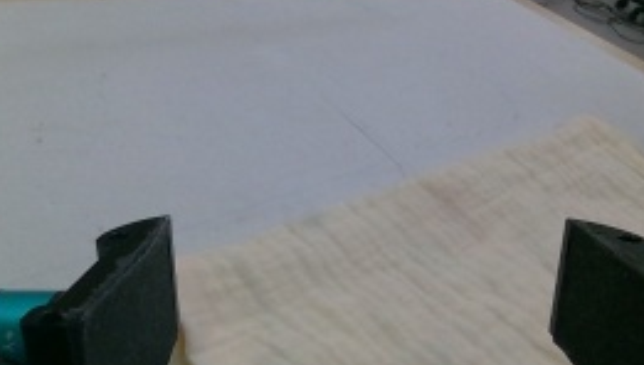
How far is pixel (238, 178) from the cloth near (433, 346), in inches? Just the number.

4.3

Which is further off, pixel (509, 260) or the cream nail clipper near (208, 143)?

no cream nail clipper in view

